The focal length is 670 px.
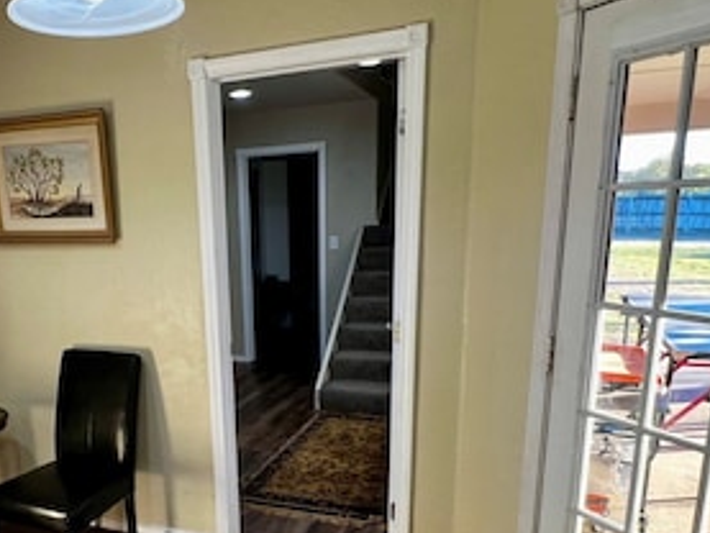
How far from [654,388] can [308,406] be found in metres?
3.43

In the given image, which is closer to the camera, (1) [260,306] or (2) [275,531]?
(2) [275,531]

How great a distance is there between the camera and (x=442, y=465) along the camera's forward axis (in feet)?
8.25

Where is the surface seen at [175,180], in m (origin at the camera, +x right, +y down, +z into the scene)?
(-0.72, -0.33, 2.64)

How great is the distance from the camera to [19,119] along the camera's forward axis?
2.77m

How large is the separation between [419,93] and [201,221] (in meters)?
0.90

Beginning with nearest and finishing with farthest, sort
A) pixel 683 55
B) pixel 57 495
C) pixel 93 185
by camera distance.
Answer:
pixel 683 55, pixel 57 495, pixel 93 185

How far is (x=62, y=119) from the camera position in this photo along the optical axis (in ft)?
8.89

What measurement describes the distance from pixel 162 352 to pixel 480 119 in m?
1.49

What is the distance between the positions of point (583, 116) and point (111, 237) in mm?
1766

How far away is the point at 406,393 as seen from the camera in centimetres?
251

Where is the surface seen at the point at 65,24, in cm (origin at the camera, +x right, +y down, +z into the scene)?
(-58, -47, 135)

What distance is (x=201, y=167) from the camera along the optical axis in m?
2.61

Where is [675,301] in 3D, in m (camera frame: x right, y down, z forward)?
(0.75, 0.11, 1.83)

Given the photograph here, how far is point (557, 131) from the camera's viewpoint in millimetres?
2114

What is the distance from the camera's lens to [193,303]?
269cm

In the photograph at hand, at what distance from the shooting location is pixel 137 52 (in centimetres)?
265

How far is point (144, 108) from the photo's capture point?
2.66 metres

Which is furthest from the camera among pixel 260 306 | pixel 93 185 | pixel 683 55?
pixel 260 306

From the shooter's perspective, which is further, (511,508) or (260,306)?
(260,306)

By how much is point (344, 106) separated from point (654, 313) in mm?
4510

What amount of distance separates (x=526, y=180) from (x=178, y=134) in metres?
1.28
